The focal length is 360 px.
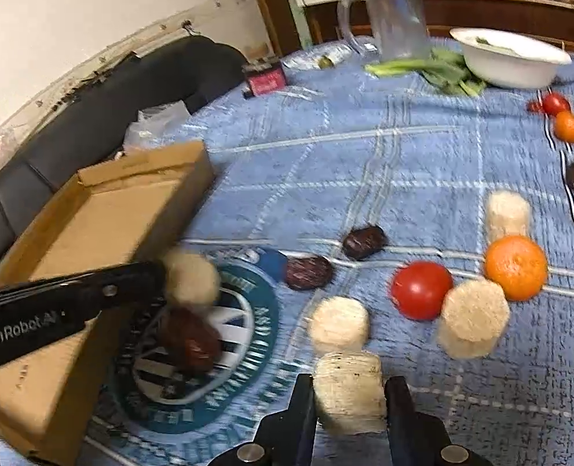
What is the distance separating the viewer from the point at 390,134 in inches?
12.14

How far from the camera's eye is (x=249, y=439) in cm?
14.4

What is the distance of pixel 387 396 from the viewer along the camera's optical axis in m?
0.10

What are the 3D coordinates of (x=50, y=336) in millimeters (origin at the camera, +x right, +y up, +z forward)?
(-76, -28, 90)

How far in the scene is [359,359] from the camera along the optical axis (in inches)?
4.27

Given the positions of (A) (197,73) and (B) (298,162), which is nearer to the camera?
(B) (298,162)

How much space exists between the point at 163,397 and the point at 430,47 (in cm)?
52.6

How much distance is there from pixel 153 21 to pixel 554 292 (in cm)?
163.2

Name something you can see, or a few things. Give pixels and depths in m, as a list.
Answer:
- dark date [190,339]: 0.180 m
- pale chunk [347,371]: 0.105 m

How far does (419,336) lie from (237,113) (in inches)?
15.18

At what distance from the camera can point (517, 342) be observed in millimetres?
136

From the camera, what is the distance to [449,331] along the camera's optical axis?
136mm

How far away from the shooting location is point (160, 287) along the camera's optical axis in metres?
0.15

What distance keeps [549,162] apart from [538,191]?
0.05 m

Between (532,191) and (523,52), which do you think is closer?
(532,191)

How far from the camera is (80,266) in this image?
30.4 cm

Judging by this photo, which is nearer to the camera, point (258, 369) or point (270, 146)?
point (258, 369)

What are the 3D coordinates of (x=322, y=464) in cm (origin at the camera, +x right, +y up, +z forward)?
(1.2, -9.5, 12.4)
